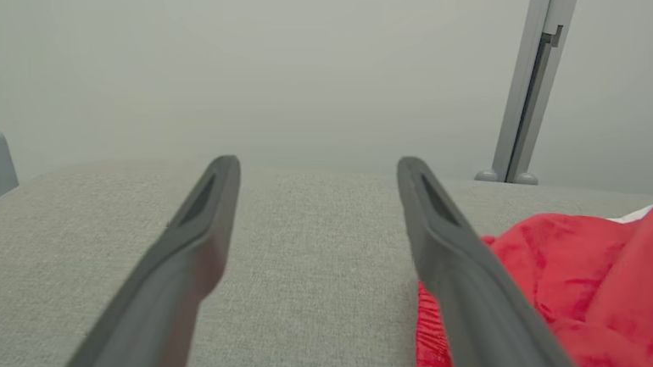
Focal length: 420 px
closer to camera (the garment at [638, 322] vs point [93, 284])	the garment at [638, 322]
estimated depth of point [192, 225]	8 centimetres
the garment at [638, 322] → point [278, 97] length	61 centimetres
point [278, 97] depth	74 centimetres
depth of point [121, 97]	78 centimetres
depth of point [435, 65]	68 centimetres
